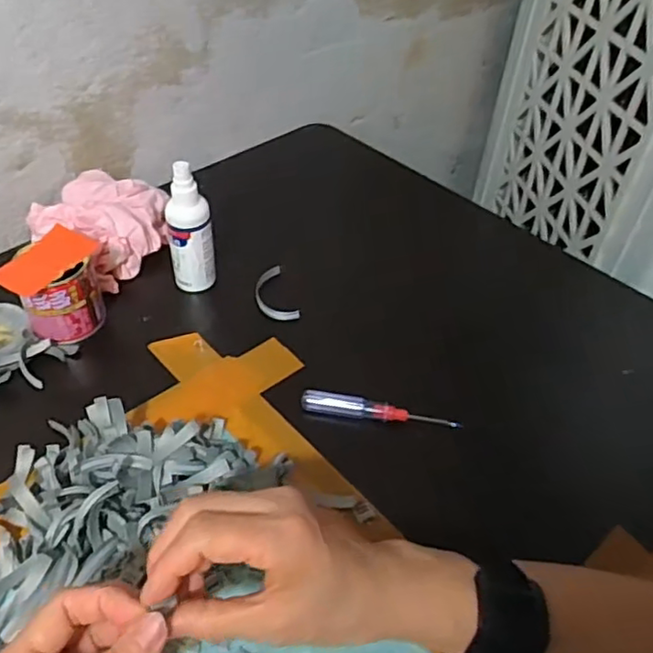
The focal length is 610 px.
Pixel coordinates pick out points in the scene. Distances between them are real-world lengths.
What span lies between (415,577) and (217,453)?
0.163m

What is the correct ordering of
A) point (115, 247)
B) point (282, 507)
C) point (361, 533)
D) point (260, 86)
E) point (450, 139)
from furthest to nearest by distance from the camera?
point (450, 139) → point (260, 86) → point (115, 247) → point (361, 533) → point (282, 507)

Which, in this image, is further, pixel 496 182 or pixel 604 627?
pixel 496 182

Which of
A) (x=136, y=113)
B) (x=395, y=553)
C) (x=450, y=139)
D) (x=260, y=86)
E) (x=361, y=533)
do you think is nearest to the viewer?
(x=395, y=553)

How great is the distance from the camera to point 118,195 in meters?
0.590

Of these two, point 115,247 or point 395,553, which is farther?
point 115,247

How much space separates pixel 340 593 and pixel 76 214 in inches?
16.77

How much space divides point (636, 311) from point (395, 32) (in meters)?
0.492

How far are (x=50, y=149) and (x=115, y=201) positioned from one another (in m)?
0.089

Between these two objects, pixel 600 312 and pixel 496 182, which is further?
pixel 496 182

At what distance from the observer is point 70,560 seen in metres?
0.371

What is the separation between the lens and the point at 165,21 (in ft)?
1.945

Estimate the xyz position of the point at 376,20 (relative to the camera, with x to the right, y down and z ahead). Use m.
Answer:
(0.067, -0.415, 0.818)

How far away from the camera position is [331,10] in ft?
2.454

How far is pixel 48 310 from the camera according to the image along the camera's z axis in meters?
0.489

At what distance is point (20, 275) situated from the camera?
0.470 m

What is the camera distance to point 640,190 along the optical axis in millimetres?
709

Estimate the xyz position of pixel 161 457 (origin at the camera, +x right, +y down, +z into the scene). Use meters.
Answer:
(-0.114, 0.089, 0.414)

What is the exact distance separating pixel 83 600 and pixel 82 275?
279mm

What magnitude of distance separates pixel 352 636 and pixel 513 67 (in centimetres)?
85.5

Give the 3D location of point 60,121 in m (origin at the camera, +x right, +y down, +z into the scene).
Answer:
(-0.264, -0.204, 0.576)

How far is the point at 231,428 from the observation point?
0.475 metres

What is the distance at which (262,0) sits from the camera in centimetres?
66.7
